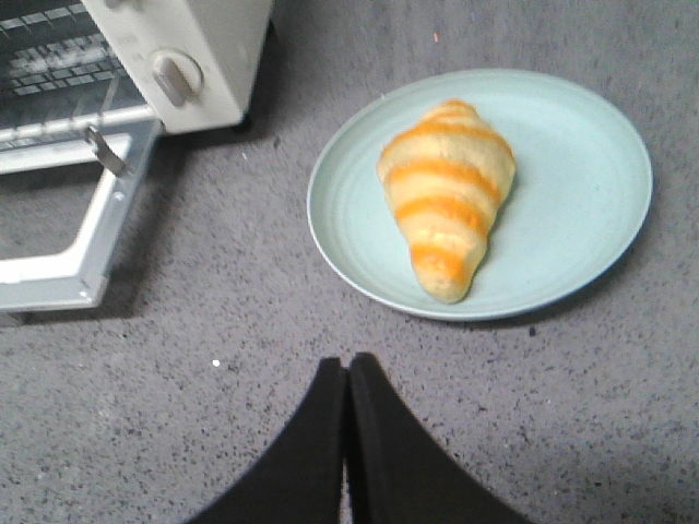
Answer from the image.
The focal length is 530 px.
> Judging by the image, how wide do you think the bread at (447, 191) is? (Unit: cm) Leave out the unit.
7.7
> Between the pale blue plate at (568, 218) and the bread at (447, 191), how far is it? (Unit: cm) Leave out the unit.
7.6
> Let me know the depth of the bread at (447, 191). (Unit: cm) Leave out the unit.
30.0
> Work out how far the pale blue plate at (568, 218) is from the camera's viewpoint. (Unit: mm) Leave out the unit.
315
